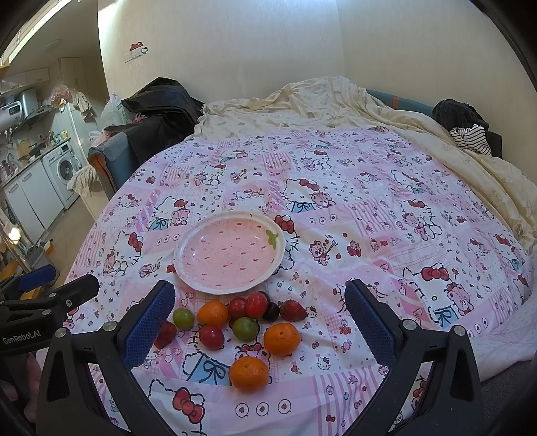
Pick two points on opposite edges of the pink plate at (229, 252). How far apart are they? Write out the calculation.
Real span ≈ 19.7 cm
Edges: (173, 257), (285, 247)
Span in the image = √((285 - 173)² + (257 - 247)²) = 112 px
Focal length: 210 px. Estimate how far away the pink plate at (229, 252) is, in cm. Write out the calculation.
Distance = focal length × real span / span in the image = 210 × 19.7 / 112 = 36.9 cm
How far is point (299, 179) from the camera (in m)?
0.522
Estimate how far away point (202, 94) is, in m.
1.382
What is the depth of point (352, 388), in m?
0.157
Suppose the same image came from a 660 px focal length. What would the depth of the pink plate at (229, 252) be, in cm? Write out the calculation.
Distance = focal length × real span / span in the image = 660 × 19.7 / 112 = 116.1 cm
